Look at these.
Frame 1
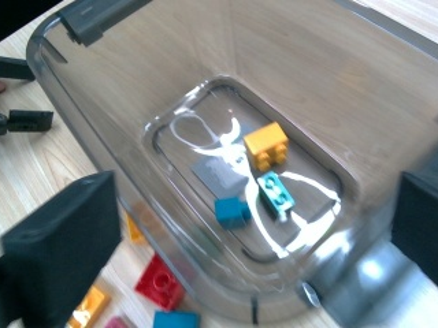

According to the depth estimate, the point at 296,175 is 0.260 m from the camera.
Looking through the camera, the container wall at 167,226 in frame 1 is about 0.128 m away.
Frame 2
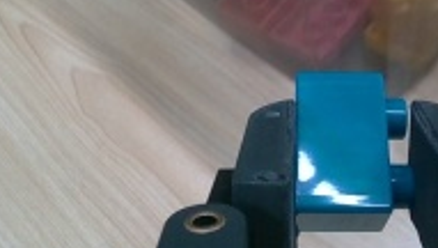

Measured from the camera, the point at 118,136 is 0.261 m away.
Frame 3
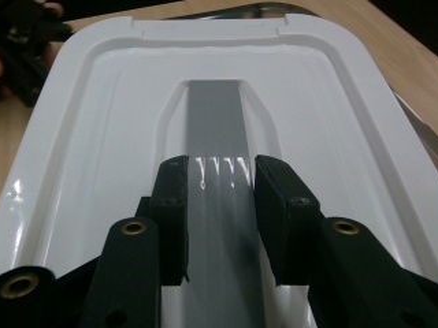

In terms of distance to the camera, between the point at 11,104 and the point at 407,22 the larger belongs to the point at 407,22.
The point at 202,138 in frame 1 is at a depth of 0.293 m.
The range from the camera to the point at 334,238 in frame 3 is 0.070 m.
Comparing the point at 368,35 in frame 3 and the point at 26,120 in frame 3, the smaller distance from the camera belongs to the point at 26,120 in frame 3.
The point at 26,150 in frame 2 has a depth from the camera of 0.273 m.
